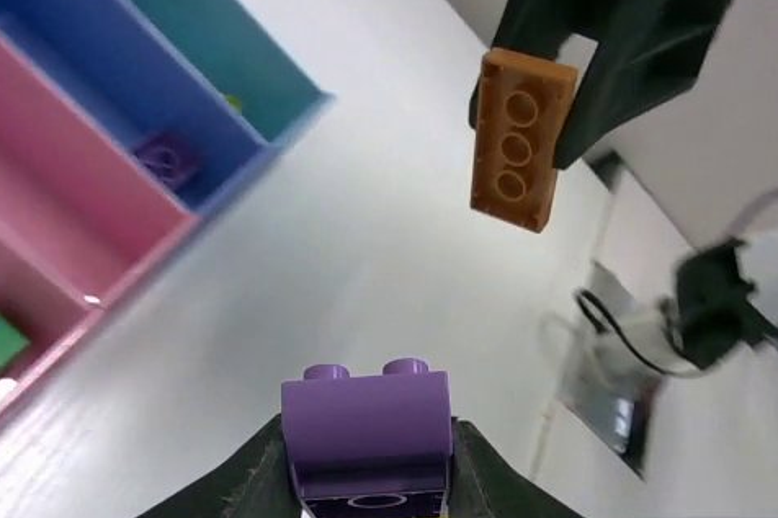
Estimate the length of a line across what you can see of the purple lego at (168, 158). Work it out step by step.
Real size ≈ 3.4 cm
Opposite edges: (149, 139), (190, 179)
Apparent size = √((190 − 149)² + (179 − 139)²) = 57 px
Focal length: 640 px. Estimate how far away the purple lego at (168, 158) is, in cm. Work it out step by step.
Distance = focal length × real size / apparent size = 640 × 3.4 / 57 = 38.2 cm
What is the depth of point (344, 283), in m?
0.469
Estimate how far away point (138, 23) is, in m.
0.349
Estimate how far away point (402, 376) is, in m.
0.121
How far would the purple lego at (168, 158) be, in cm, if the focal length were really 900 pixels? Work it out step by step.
Distance = focal length × real size / apparent size = 900 × 3.4 / 57 = 53.7 cm
